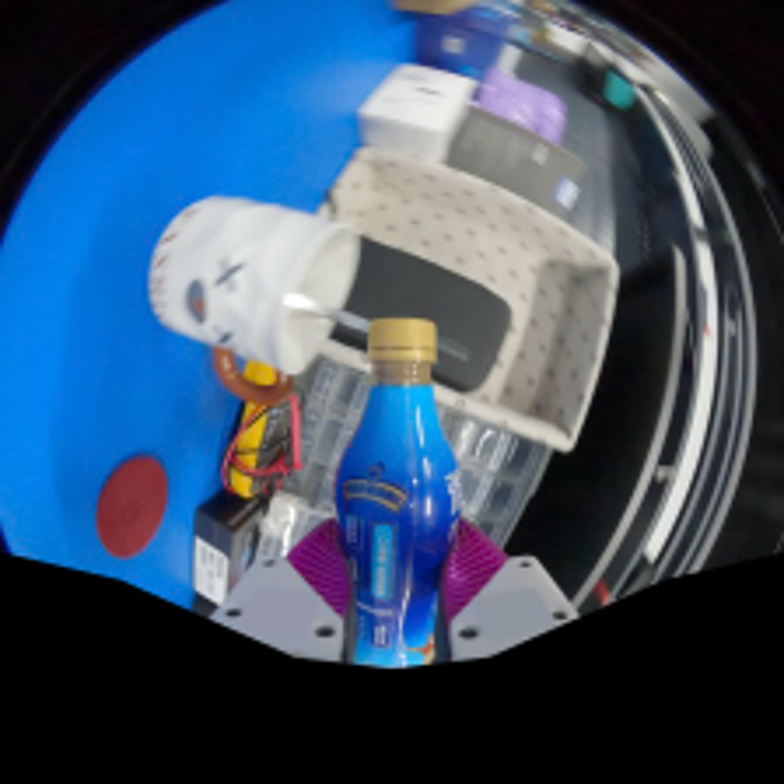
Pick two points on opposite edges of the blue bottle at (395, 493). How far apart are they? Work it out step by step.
True span ≈ 4.6 cm
Edge pixels: (337, 493), (460, 493)
Span in the image = 460 - 337 = 123 px
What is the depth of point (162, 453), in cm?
17.5
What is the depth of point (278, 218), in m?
0.113
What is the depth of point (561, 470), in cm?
42.9
